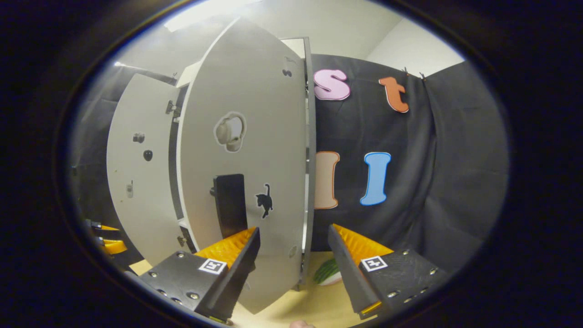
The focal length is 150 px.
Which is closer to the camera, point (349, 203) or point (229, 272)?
point (229, 272)

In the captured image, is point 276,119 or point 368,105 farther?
point 368,105

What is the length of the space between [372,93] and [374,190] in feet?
2.045

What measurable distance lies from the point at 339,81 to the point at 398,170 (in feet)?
2.152

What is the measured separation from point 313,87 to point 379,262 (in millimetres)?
406

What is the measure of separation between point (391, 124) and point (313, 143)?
625mm

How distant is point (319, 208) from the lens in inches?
28.22

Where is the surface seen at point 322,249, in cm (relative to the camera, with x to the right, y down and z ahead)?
(18.0, 55.4, 74.0)

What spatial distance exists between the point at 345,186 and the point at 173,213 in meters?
0.793

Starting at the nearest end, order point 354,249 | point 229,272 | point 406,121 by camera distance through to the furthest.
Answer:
1. point 229,272
2. point 354,249
3. point 406,121

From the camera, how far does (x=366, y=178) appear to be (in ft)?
2.236

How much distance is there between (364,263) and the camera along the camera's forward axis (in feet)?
0.219

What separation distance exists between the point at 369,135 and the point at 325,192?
1.333ft

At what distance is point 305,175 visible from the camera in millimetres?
341

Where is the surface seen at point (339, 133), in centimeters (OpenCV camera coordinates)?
(23.2, -19.3, 68.1)

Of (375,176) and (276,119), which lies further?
(375,176)

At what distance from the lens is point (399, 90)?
2.077 ft

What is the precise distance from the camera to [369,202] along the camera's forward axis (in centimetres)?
68.8

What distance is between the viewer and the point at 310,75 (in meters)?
0.327

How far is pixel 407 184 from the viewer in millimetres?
645

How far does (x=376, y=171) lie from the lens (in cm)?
67.3

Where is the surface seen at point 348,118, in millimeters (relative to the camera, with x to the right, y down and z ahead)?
(284, -286, 673)

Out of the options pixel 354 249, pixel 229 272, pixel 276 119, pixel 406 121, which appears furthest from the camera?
pixel 406 121
